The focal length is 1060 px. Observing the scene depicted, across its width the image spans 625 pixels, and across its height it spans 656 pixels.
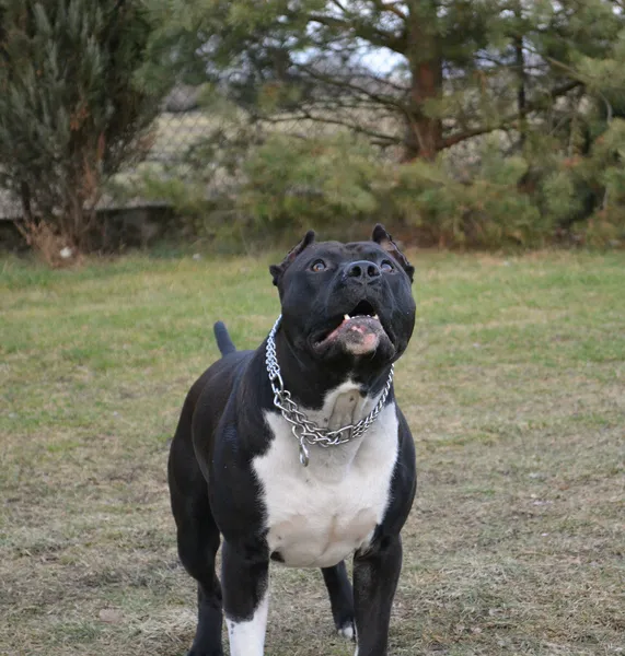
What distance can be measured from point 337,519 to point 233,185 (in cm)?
773

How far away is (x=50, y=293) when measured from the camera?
29.3 feet

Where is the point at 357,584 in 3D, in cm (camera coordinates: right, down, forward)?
(12, 66, 272)

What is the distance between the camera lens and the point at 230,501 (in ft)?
8.63

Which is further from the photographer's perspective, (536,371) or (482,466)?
(536,371)

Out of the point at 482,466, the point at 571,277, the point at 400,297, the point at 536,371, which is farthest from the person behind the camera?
the point at 571,277

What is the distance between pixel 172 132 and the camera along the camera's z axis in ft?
33.7

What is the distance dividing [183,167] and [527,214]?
3274 millimetres

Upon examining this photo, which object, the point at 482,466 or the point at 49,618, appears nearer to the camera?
the point at 49,618

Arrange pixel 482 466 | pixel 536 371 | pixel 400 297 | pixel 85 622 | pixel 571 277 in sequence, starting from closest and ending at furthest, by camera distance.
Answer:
pixel 400 297 < pixel 85 622 < pixel 482 466 < pixel 536 371 < pixel 571 277

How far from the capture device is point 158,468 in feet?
16.7

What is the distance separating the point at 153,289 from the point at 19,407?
3134 mm

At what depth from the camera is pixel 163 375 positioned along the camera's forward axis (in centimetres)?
666

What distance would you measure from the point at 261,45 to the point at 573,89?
2.99 meters

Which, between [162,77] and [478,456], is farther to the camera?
[162,77]

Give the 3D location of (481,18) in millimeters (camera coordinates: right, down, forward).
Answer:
(1488, -2739, 9352)

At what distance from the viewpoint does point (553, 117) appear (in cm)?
1005

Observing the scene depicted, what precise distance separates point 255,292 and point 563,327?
8.57 ft

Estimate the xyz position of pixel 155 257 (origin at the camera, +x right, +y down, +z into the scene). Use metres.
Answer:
(-1.54, -0.69, 10.41)

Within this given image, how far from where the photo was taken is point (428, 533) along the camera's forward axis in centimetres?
420

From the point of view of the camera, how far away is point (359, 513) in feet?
8.51

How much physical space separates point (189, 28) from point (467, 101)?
8.85 feet

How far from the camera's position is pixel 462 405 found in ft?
19.6
